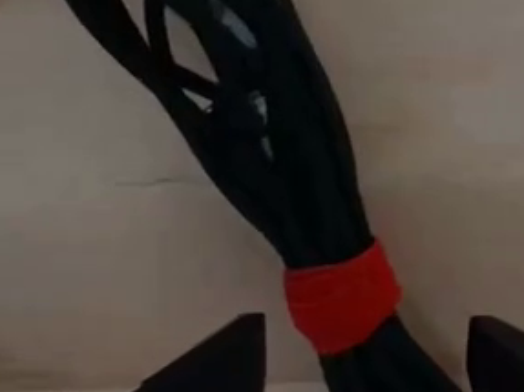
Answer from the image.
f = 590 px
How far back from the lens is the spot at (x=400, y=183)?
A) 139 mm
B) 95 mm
A) 139 mm
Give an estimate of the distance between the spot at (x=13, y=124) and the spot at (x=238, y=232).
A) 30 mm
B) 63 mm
B) 63 mm
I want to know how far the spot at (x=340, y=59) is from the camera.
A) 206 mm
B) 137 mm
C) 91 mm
B) 137 mm
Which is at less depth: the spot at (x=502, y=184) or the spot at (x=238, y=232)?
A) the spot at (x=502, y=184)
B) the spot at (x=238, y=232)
A) the spot at (x=502, y=184)
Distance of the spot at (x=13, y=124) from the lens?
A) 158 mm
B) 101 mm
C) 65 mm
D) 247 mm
A) 158 mm
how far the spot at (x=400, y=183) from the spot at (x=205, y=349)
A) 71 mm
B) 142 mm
A) 71 mm
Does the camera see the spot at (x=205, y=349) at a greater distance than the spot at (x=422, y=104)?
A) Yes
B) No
B) No
